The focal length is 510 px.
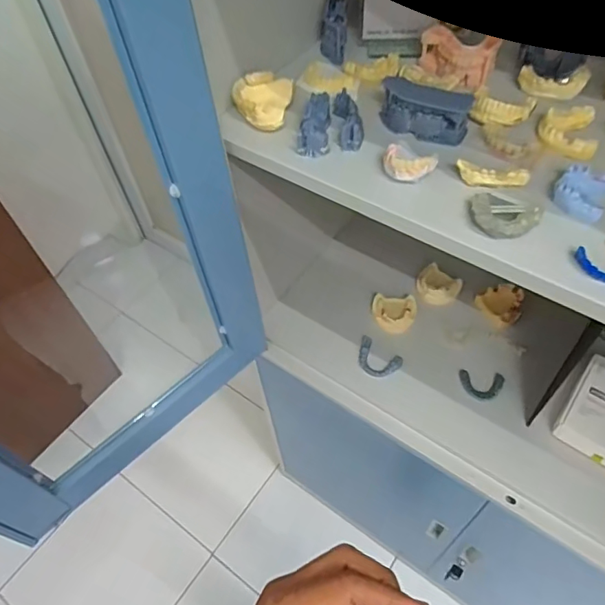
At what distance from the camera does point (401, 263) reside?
961 mm

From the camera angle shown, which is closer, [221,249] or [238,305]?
[221,249]

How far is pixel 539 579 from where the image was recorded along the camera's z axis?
1.22 meters

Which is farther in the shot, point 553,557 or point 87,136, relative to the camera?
point 87,136

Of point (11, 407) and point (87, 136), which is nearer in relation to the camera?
point (11, 407)

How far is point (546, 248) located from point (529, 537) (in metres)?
1.08

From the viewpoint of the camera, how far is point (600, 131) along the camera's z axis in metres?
0.51

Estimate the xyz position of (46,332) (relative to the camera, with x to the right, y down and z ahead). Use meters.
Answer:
(-0.649, 0.076, 1.295)

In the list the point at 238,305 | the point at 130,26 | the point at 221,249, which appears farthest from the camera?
the point at 238,305

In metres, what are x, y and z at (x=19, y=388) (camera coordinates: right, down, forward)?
(-0.636, 0.193, 1.149)

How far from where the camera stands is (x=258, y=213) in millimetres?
856

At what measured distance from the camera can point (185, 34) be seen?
0.44m

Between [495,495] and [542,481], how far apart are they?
0.252 feet

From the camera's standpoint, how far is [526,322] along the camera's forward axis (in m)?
0.82

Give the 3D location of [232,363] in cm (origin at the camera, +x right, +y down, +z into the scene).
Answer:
(-11.0, 9.5, 79.9)

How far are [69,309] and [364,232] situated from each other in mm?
835

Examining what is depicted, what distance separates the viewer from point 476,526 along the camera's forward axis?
4.340 feet

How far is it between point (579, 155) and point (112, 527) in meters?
1.41

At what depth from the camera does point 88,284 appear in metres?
1.92

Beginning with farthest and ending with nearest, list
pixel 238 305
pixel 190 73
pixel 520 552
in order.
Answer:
1. pixel 520 552
2. pixel 238 305
3. pixel 190 73

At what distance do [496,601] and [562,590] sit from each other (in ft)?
0.55

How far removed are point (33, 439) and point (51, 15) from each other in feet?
3.48

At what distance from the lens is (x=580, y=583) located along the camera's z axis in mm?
1159
